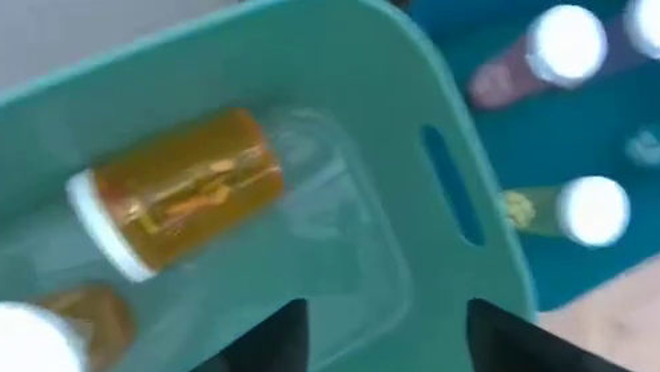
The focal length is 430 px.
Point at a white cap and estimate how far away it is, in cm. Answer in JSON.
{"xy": [592, 206], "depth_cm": 16.3}
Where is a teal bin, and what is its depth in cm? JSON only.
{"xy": [384, 242], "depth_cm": 20.8}
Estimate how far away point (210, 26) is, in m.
0.12
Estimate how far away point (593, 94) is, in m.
0.23
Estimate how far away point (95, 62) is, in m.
0.11
